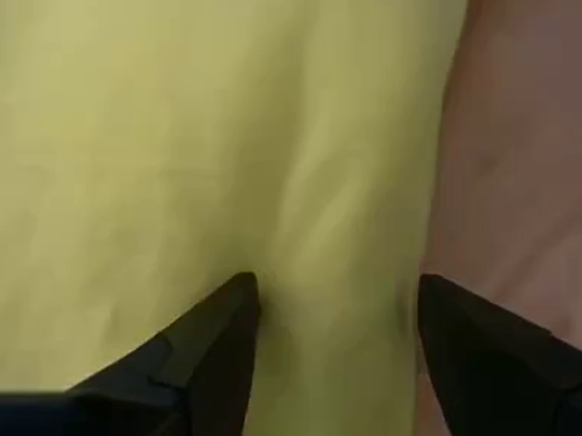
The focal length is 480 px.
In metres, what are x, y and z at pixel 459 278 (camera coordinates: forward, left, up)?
(0.127, -0.045, -0.016)

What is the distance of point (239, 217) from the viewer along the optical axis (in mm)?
127

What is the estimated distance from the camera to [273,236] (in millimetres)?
126

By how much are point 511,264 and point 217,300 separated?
0.266ft

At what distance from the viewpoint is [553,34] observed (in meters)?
0.138

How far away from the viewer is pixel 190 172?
0.128 meters

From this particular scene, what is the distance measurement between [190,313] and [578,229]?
0.104 metres

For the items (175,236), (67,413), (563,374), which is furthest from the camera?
(175,236)

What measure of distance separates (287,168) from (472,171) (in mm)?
52

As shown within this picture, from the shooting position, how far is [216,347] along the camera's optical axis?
7.2cm

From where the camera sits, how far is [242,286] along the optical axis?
9.8 cm

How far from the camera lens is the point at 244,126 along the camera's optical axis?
0.127 m

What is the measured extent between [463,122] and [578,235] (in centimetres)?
4.3

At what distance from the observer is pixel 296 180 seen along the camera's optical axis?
0.127m

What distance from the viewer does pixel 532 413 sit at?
6.3cm

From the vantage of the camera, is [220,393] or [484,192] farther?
[484,192]

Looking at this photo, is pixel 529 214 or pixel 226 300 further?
pixel 529 214

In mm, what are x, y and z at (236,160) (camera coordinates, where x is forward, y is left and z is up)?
(127, 14, 15)

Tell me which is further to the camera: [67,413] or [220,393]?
[220,393]

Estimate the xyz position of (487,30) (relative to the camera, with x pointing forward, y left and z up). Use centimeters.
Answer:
(14.1, -5.9, 5.6)

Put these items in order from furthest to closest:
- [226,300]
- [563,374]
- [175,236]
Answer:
[175,236], [226,300], [563,374]

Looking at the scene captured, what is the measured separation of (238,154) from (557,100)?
0.300 ft

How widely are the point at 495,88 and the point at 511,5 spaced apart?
0.091ft
